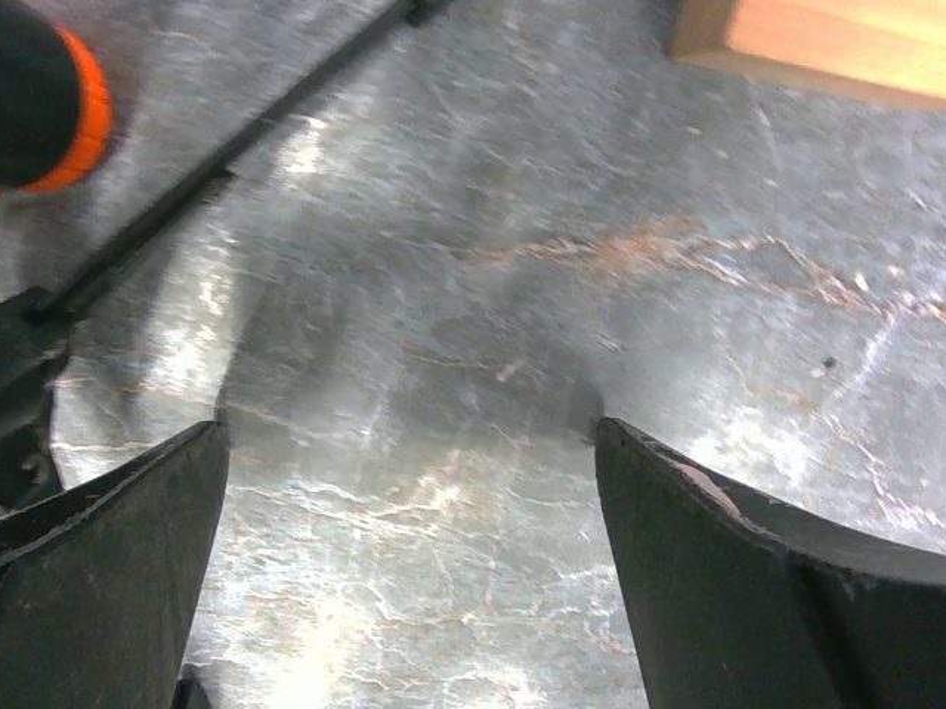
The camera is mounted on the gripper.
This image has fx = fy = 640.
Question: Left of the end effector or right of it, where's the wooden block at pixel (900, 52)?
Answer: Right

Question: How far in the gripper's pointing direction does the wooden block at pixel (900, 52) lie beyond the fingertips, in centimeters?
Answer: 2.0 centimetres

